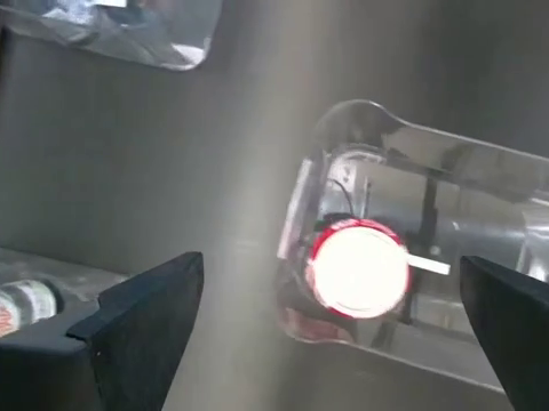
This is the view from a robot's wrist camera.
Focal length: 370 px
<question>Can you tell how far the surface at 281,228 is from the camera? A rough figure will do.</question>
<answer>359 millimeters</answer>
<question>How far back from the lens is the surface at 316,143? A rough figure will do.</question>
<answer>358 millimeters</answer>
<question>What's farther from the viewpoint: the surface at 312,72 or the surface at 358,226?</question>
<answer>The surface at 312,72</answer>
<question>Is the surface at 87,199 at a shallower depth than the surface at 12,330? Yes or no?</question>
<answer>No</answer>
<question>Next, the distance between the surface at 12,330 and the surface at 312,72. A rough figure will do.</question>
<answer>354 millimeters</answer>
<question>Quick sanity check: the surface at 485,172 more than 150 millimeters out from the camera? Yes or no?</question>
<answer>Yes</answer>
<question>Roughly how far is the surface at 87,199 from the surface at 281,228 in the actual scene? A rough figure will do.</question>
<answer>203 millimeters</answer>
